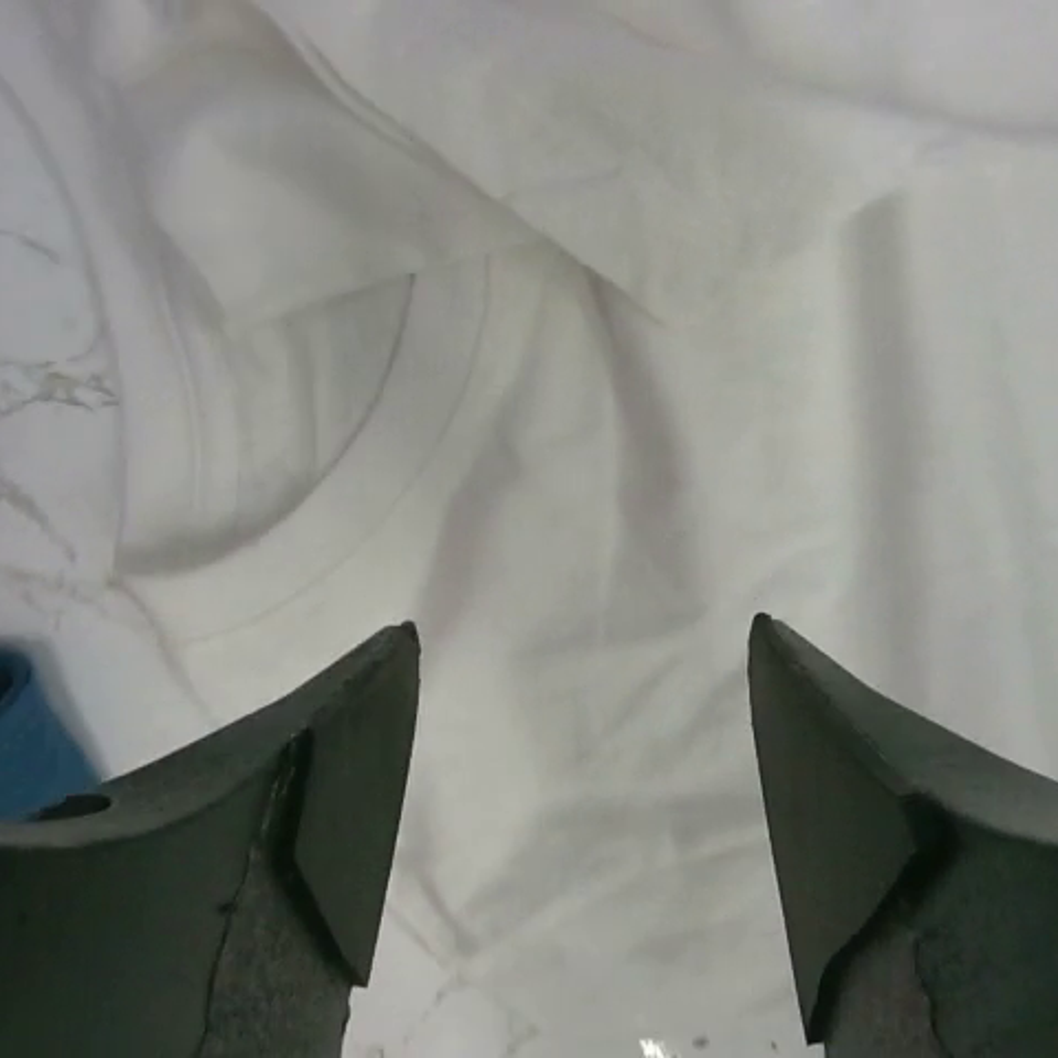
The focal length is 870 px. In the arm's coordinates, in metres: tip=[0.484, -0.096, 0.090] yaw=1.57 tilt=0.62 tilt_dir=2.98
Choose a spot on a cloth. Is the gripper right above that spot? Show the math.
Cloth: at (574, 336)
Spot straight below the gripper: (546, 509)
Gap right in the image: about 0.008 m
Gap up in the image: about 0.047 m
Image right, in the arm's axes = (cos(yaw), sin(yaw)) = (cos(1.57), sin(1.57)) = (0.001, 1.000)
Image up, in the arm's axes = (-sin(yaw), cos(yaw)) = (-1.000, 0.001)
Move = gap right * image right + gap up * image up = 0.008 * (0.001, 1.000) + 0.047 * (-1.000, 0.001) = (-0.047, 0.008) m
Target = tip + move = (0.484, -0.096) + (-0.047, 0.008) = (0.437, -0.088) m
Distance to move = sqrt((-0.047)^2 + 0.008^2) = 0.048 m
Lined up (within 0.02 m)? 0.048 >= 0.02, so no
